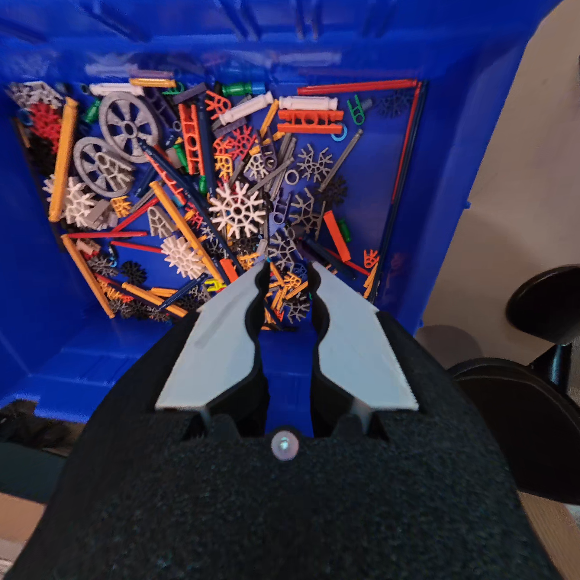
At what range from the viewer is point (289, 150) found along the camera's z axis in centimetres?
15.6

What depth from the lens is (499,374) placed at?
0.146m

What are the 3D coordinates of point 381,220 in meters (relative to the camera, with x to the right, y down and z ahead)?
(0.065, -0.049, 0.172)

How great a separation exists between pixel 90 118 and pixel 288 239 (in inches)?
5.87

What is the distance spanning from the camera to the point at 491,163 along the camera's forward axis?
15.1 cm

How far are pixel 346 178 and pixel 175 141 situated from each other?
115 millimetres

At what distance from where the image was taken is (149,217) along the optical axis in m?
0.186

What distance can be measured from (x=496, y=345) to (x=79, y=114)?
36.8cm

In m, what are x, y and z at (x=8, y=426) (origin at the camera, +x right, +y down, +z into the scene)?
(-0.492, 0.237, 0.424)

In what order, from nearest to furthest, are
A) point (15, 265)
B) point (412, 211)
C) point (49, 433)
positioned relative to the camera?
1. point (412, 211)
2. point (15, 265)
3. point (49, 433)

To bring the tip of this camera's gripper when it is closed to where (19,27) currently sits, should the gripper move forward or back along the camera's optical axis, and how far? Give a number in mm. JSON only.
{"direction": "back", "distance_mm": 58}

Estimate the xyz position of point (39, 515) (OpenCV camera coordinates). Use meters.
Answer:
(-0.271, 0.244, 0.263)

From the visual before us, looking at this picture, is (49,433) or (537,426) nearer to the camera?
(537,426)

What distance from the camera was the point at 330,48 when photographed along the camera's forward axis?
10.1 centimetres

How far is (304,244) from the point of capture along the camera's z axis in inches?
7.16

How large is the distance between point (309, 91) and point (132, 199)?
14.8cm

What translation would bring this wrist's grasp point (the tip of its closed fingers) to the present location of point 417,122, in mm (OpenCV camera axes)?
(71, -78, -15)

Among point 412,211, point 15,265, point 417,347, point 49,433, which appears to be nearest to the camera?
point 417,347

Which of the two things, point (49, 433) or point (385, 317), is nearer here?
point (385, 317)

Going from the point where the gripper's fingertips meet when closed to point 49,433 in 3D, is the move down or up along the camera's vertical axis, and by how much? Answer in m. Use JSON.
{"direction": "down", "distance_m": 1.055}

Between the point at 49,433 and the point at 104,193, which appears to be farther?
the point at 49,433

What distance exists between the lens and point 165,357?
0.076 metres

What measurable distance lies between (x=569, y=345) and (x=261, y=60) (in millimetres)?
331

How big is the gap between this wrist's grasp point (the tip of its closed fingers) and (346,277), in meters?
0.067

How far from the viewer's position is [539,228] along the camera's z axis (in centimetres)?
16.5

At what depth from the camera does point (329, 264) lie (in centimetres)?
19.0

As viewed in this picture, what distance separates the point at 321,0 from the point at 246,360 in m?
0.113
